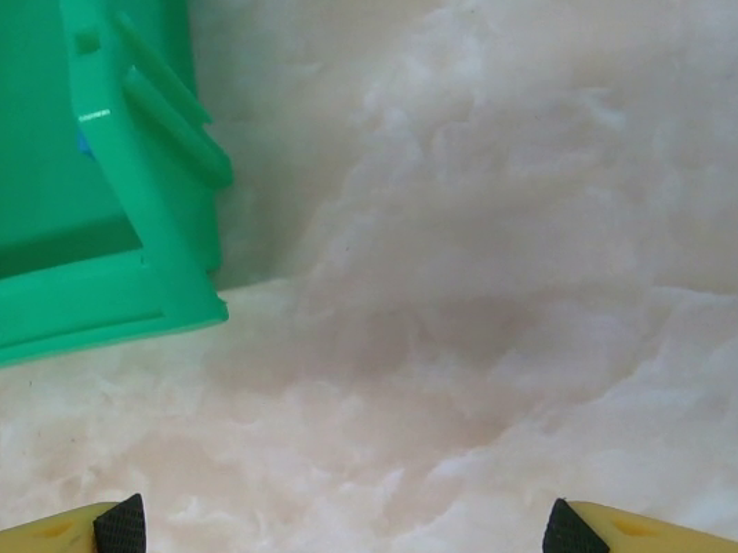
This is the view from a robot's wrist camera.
Q1. Say whether the green bin at pixel (x=61, y=167) is less than 0.1 m from the pincer tips. True or false?
A1. false

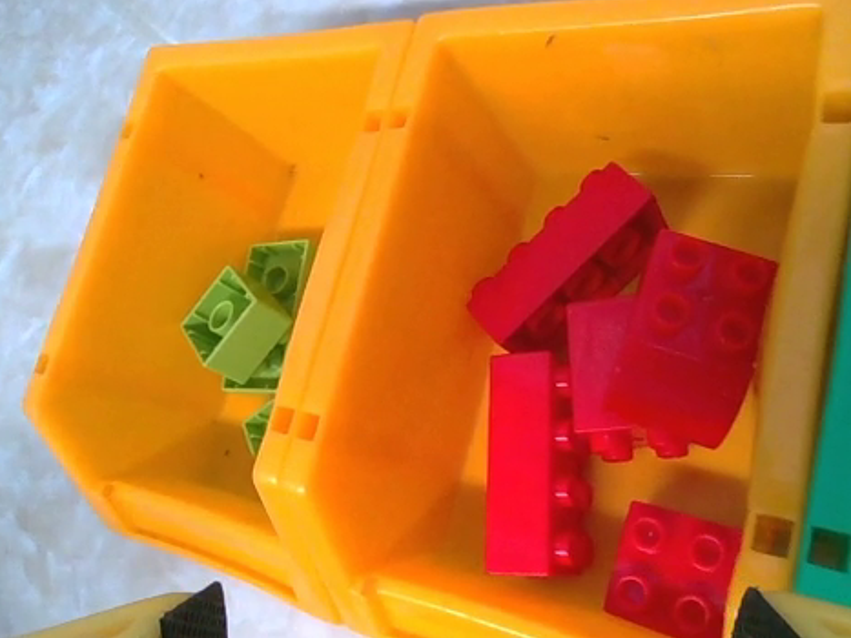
Q2. Say whether the long red lego at pixel (x=591, y=245) is less than 0.066 m from the pincer tips. True or false?
A2. false

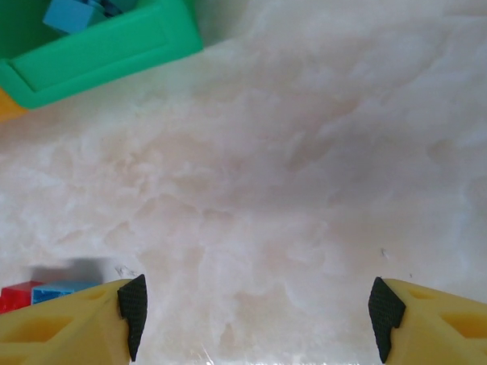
Q3. Say whether the blue brick at pixel (x=53, y=290) is less than 0.2 m from the pincer tips. True or false?
A3. true

